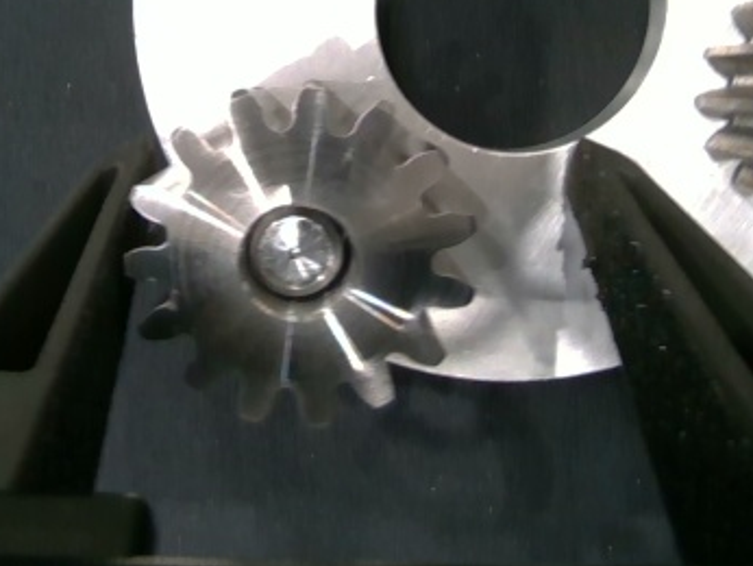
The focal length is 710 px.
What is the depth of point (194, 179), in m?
0.099
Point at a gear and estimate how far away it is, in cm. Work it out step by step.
Location: (290, 275)
Endpoints: (295, 394), (305, 87)
Apparent size = sqrt((305 - 295)^2 + (394 - 87)^2) = 307 px
True size: about 4.3 cm
Distance from the camera = focal length * true size / apparent size = 710 * 4.3 / 307 = 9.9 cm
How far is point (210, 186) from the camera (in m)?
0.098
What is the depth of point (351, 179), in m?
0.098
